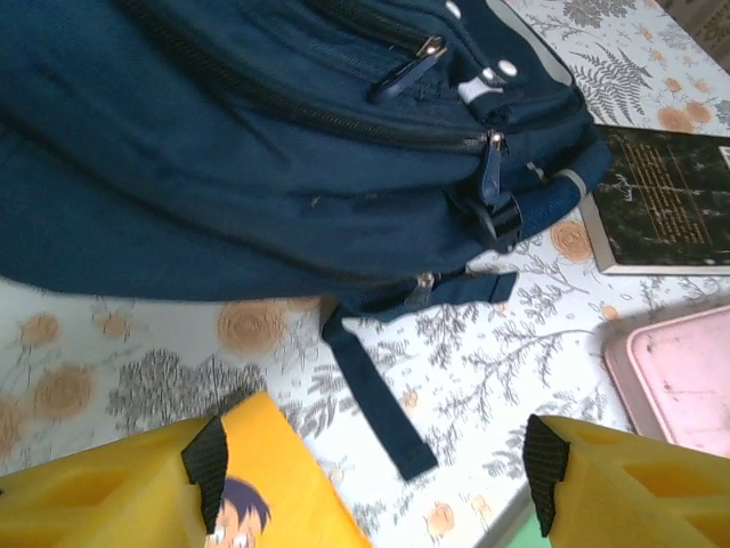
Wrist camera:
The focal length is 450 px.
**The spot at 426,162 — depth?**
0.185 metres

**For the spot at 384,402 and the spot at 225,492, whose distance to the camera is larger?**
The spot at 384,402

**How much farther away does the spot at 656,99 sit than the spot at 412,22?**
0.300 metres

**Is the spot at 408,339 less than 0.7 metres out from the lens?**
Yes

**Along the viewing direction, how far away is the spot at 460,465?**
0.271 metres

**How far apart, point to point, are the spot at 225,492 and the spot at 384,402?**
0.099 metres

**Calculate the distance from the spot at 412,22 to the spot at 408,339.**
0.192 metres

